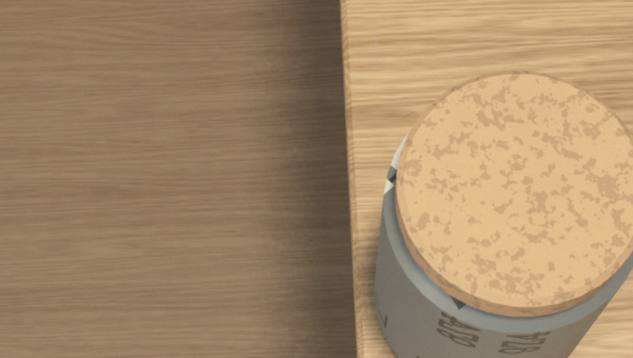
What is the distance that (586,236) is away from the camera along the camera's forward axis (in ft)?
1.243

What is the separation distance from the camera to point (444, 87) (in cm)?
52.9

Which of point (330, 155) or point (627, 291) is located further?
point (330, 155)

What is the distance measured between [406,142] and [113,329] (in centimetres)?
81.1

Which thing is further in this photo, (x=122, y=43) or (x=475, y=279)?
(x=122, y=43)

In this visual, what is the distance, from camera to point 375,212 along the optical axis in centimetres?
51.2

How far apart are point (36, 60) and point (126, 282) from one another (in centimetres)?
22.7

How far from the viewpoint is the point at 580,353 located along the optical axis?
0.493 meters

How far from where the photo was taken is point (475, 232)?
0.380 meters

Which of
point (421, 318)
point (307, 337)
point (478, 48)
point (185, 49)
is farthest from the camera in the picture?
point (185, 49)

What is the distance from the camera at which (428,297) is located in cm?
39.4

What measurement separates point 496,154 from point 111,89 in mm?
886

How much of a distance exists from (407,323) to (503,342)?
0.044m

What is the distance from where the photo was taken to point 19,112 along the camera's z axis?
123.3 centimetres

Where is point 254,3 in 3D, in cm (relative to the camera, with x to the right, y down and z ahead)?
(-5.6, -16.1, 126.6)

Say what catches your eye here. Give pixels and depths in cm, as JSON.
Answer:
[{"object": "jar", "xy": [504, 221], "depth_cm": 38.1}]

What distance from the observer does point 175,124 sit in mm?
1227

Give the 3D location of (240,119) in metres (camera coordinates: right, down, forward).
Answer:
(-0.067, -0.053, 1.228)
